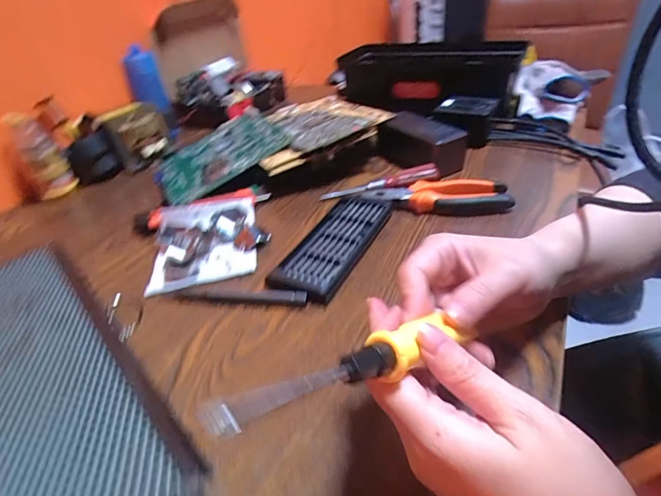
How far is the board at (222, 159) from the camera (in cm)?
57.1
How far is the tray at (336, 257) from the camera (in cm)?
39.3
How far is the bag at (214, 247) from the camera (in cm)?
42.1
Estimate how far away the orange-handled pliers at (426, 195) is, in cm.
44.2
